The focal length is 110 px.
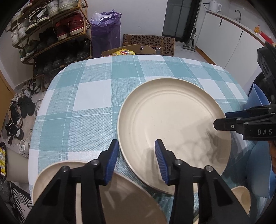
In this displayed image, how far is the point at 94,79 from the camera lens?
0.713 feet

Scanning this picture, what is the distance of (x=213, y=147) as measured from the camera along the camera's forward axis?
0.14m

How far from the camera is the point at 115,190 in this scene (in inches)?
4.16

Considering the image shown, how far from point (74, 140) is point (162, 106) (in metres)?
0.16

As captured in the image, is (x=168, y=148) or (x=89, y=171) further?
(x=168, y=148)

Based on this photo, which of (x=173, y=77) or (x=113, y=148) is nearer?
(x=113, y=148)

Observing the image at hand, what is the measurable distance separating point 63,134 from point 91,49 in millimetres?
763

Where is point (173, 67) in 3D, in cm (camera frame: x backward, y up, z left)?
(-26.0, 12.9, -9.9)

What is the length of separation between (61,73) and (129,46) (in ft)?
1.85

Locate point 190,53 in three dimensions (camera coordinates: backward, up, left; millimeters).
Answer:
(-1335, 977, -845)

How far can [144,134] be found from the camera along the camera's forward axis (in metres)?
0.15

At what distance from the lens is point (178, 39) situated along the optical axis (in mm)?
1355

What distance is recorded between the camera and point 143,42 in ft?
2.55

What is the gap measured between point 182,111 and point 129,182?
0.14 meters

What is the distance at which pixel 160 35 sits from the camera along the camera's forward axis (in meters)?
0.79

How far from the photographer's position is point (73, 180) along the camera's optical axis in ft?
0.20

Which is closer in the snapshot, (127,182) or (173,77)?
(127,182)
